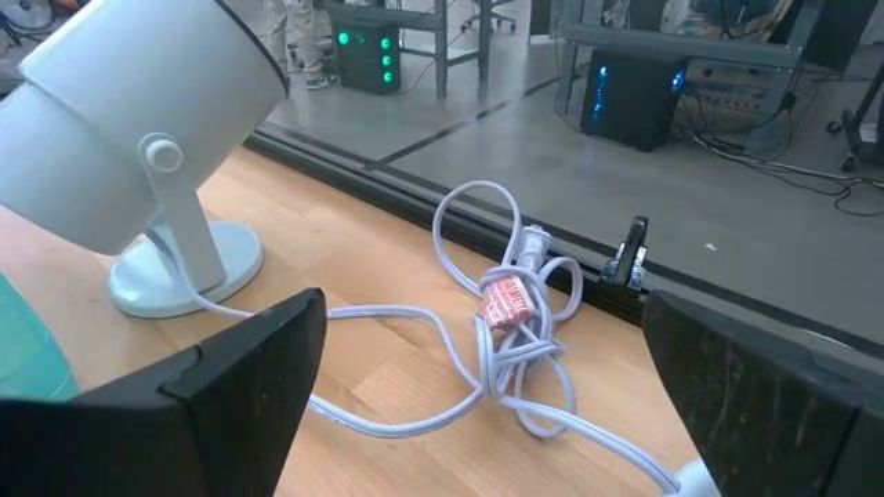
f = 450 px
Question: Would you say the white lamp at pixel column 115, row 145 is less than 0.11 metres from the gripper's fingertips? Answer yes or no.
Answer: No

